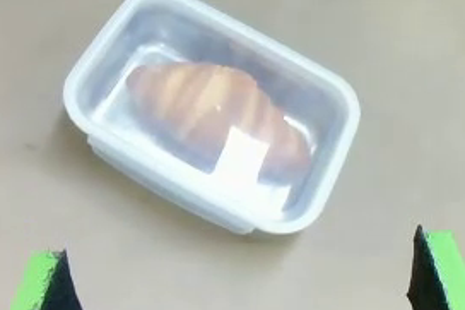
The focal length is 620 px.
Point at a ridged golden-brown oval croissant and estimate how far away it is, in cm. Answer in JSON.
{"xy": [197, 100], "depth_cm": 44.2}
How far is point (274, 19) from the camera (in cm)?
54.3
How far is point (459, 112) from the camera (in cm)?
53.8
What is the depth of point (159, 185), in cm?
42.8
